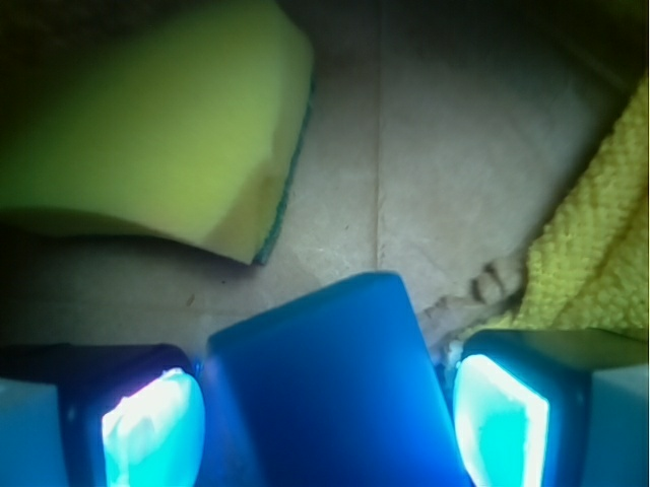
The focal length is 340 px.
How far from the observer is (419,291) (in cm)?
6.6

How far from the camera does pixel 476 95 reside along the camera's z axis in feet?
0.24

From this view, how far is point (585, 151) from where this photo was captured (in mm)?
68

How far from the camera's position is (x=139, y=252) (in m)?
0.07

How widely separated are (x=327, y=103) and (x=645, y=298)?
0.07 metres

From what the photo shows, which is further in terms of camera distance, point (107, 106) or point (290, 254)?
point (290, 254)

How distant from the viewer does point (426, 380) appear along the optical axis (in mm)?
45

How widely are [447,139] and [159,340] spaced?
74 mm

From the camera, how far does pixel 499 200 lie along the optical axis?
0.224 feet

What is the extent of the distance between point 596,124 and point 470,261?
0.04m

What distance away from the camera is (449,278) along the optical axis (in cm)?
6.6

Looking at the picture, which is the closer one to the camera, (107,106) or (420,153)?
(107,106)

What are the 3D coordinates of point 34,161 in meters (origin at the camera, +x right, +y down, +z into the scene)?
(-0.043, -0.014, 0.049)

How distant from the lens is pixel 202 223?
47 mm

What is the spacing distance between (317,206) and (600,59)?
0.08 metres

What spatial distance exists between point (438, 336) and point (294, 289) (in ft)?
0.10

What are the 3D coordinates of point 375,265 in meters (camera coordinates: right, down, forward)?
(0.013, 0.003, 0.068)

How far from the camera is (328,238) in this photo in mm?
70

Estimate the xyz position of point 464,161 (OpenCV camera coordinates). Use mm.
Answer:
(33, -19, 71)

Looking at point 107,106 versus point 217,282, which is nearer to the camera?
point 107,106
